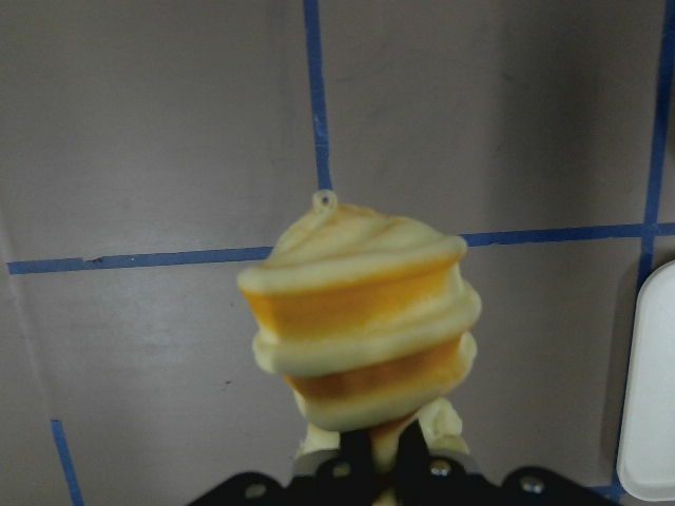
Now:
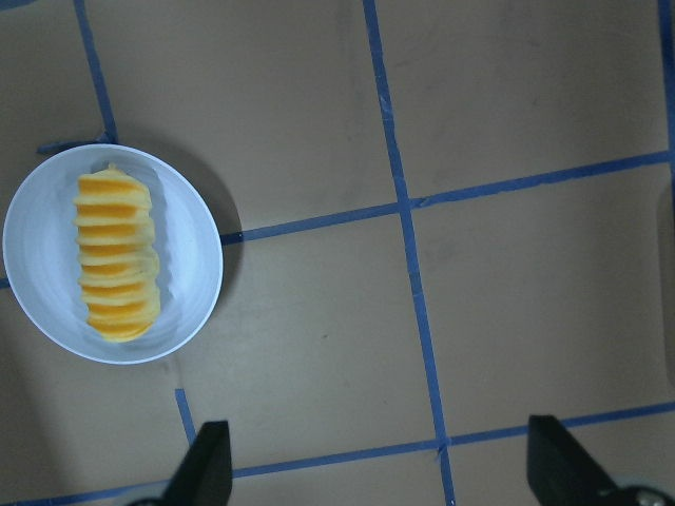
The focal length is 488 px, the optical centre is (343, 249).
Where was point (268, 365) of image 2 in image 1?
[159, 405]
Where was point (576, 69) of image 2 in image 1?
[553, 115]
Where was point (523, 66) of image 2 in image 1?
[491, 104]
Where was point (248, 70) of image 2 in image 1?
[152, 62]
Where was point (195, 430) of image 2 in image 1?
[73, 464]
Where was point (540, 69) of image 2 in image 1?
[511, 109]
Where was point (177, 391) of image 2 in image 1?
[53, 420]
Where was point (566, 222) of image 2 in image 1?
[515, 289]
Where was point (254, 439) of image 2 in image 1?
[140, 479]
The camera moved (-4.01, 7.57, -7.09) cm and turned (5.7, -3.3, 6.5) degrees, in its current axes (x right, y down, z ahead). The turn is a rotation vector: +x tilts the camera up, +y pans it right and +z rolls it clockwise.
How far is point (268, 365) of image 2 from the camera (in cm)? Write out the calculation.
In image 1: (159, 405)
Lens distortion: small
With the camera's turn undone = (159, 405) rotated by (-5.7, 3.3, -6.5) degrees = (206, 476)
Shift in y = 476 − 365 = 111 px
Pixels from centre = 476 − 249 = 227 px
Depth = (focal length × move down − pixels from centre × move ahead) ÷ shift = (488 × 7.57 − 227 × (-7.09)) ÷ 111 = (3694.16 − (-1609.43)) ÷ 111 = 5303.59 ÷ 111 = 47.8 cm
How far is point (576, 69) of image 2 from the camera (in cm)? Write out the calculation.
In image 1: (553, 115)
Lens distortion: small
With the camera's turn undone = (553, 115) rotated by (-5.7, 3.3, -6.5) degrees = (567, 139)
Shift in y = 139 − 69 = 70 px
Pixels from centre = 139 − 249 = -110 px
Depth = (focal length × move down − pixels from centre × move ahead) ÷ shift = (488 × 7.57 − (-110) × (-7.09)) ÷ 70 = (3694.16 − 779.9) ÷ 70 = 2914.26 ÷ 70 = 41.6 cm
